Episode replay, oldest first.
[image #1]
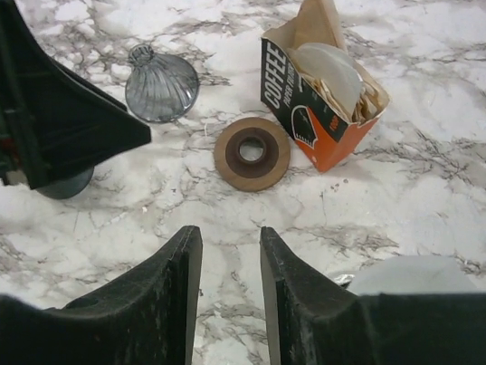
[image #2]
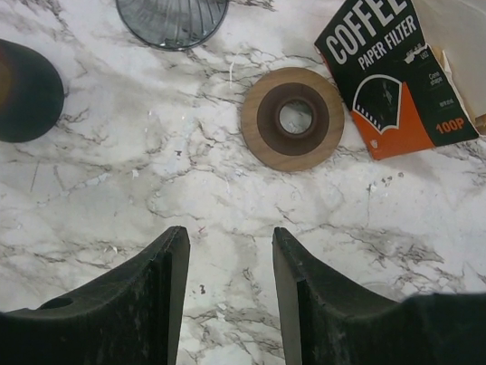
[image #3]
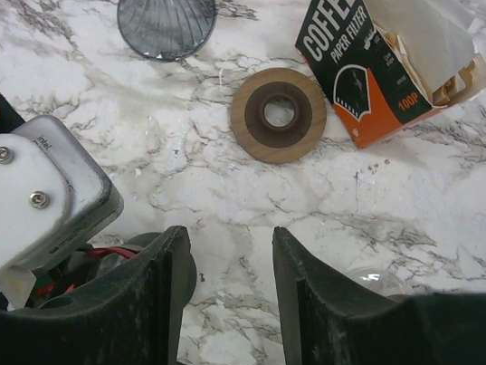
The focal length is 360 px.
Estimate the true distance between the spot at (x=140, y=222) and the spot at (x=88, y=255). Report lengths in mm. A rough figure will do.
135
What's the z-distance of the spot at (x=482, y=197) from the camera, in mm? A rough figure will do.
373
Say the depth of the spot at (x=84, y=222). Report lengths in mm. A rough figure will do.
129
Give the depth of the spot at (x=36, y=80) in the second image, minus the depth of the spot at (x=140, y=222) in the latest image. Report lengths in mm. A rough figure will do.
-79
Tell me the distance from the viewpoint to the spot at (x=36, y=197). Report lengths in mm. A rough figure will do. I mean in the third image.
111
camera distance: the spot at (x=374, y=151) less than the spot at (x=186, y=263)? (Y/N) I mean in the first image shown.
N
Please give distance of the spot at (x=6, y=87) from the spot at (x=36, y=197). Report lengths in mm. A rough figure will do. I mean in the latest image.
363
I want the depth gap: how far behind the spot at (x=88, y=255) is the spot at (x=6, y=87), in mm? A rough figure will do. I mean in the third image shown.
147
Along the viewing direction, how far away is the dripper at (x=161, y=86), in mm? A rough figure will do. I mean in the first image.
515
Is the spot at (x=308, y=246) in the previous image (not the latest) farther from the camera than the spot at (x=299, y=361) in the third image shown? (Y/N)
Y
